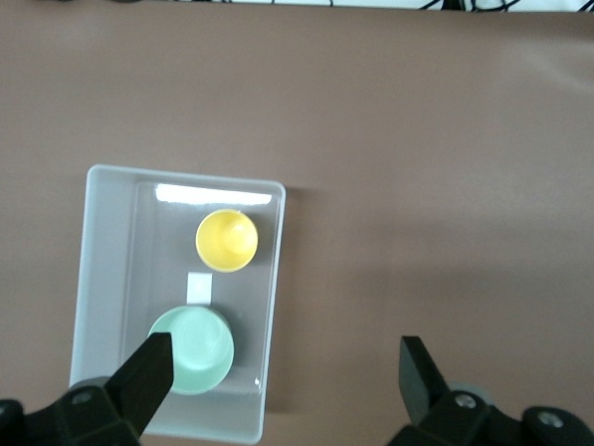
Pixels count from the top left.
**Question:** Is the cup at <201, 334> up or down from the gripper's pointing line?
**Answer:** It's down.

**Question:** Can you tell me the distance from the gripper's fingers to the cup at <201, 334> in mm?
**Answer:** 444 millimetres in a straight line.

